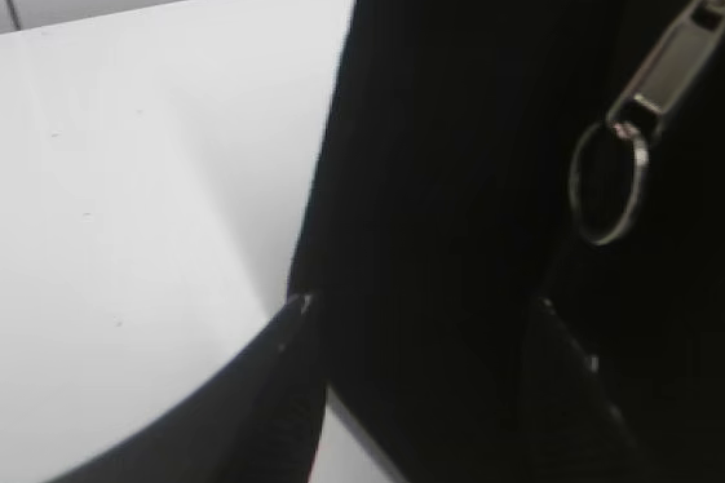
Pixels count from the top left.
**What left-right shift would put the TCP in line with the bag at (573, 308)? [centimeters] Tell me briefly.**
2.6 cm right, approximately.

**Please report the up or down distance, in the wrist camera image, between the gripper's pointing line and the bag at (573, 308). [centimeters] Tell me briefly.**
1.2 cm up in the wrist view.

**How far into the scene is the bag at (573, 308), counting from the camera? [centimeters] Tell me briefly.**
That's 11.4 cm.

